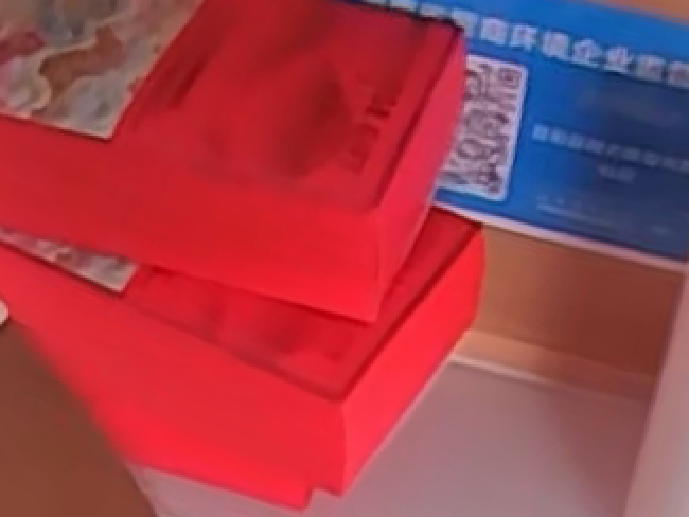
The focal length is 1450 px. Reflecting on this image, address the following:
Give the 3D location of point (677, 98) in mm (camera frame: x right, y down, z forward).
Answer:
(134, -64, 584)

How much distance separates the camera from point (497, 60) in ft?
1.967

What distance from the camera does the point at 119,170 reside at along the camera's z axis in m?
0.552

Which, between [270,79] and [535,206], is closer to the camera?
[270,79]

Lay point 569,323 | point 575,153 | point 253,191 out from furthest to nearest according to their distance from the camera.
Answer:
point 569,323 > point 575,153 > point 253,191

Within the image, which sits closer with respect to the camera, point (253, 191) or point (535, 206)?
point (253, 191)

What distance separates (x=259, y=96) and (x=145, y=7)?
0.079m

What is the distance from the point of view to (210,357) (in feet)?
1.855

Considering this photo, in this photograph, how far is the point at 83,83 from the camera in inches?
21.84

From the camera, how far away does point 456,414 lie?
750 millimetres

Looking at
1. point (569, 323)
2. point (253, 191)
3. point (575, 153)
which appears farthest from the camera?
point (569, 323)

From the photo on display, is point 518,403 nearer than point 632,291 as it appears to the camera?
No

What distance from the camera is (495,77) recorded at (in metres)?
0.603

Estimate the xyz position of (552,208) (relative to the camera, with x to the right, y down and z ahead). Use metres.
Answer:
(0.093, -0.022, 0.647)

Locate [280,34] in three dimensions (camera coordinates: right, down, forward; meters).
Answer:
(-0.025, -0.090, 0.593)

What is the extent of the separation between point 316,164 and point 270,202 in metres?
0.022

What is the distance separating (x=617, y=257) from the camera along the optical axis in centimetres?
65.4

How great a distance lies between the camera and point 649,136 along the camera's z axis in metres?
0.601

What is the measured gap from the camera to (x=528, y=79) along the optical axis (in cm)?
60.0

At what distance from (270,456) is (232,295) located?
0.067 meters

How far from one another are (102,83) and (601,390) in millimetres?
299

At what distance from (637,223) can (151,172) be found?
0.220m

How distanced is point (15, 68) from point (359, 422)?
0.618 feet
